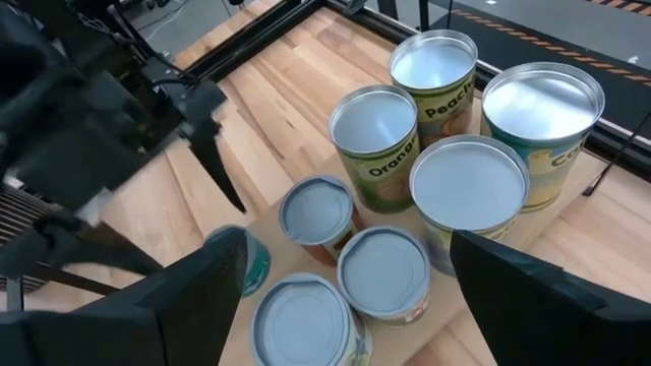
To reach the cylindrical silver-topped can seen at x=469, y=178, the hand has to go right.
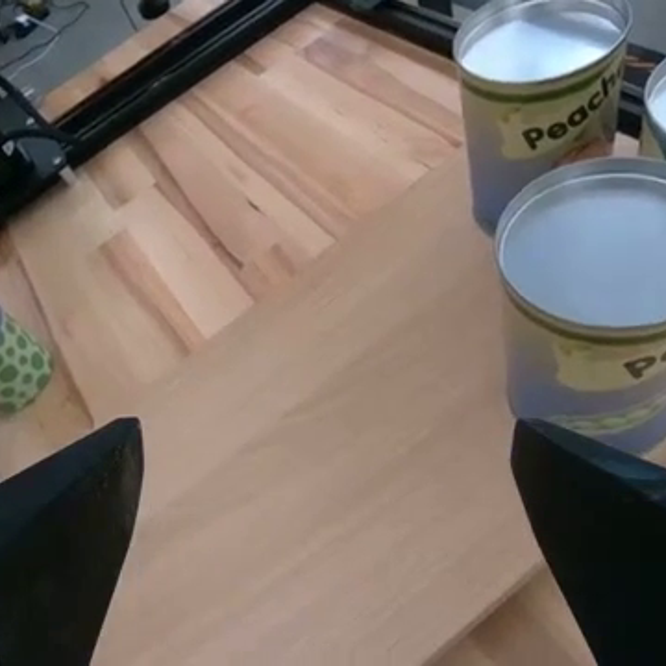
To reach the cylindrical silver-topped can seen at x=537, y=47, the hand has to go right.
